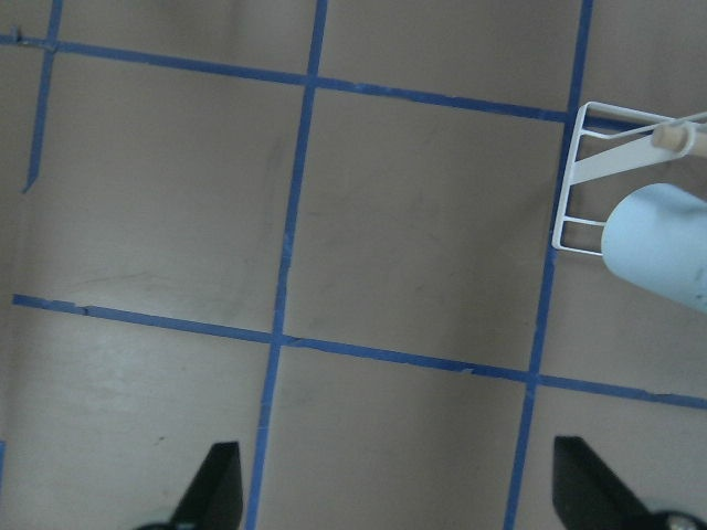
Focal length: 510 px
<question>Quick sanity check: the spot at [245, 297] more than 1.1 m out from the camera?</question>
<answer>Nope</answer>
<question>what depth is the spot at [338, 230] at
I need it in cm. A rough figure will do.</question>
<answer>47 cm or so.</answer>
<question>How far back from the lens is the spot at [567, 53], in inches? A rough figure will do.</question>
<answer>It's about 18 in away.</answer>
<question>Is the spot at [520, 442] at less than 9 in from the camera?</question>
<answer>Nope</answer>
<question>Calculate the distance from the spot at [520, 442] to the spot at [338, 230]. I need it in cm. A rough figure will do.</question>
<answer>Best guess: 26 cm.</answer>
